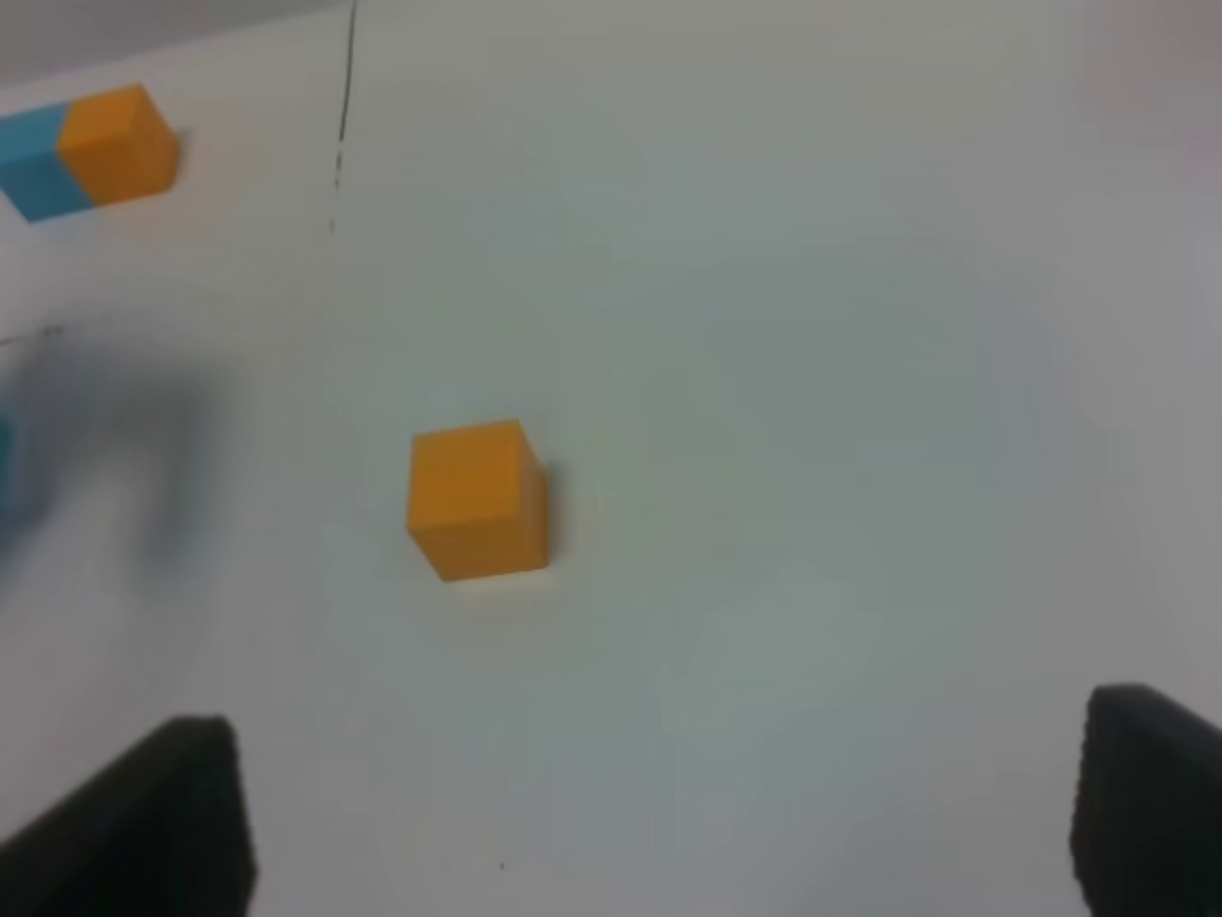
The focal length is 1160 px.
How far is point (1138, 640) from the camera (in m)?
0.324
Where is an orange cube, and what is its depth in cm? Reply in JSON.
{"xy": [478, 488], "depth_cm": 34.8}
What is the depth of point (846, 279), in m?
0.422
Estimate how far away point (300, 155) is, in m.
0.521
